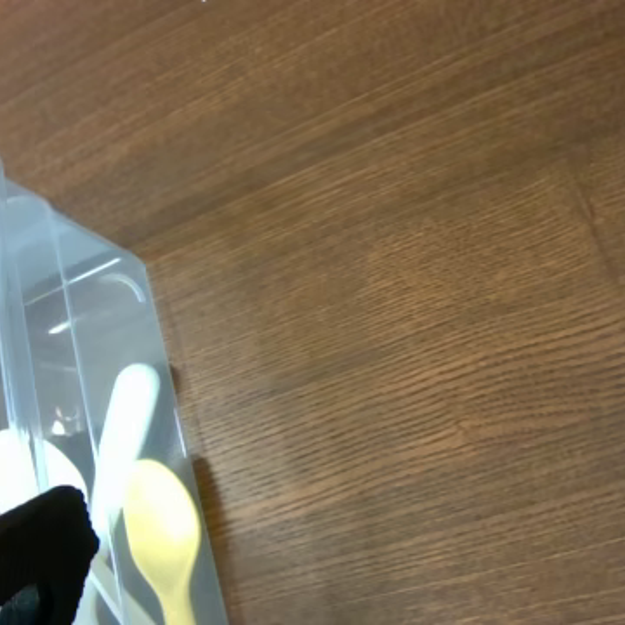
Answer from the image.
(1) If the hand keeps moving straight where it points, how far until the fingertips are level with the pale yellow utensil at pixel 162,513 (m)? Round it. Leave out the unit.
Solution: 0.11
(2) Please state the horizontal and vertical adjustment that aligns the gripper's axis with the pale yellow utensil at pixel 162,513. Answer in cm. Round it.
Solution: 8 left, then 10 down
